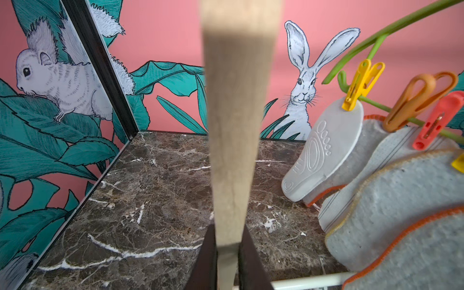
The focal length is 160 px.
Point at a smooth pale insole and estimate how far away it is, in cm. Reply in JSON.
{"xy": [334, 135], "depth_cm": 22.2}
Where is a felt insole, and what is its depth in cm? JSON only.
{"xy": [418, 186], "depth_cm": 15.0}
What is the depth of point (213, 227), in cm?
8.7
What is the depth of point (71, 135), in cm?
36.8
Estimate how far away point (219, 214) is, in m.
0.06
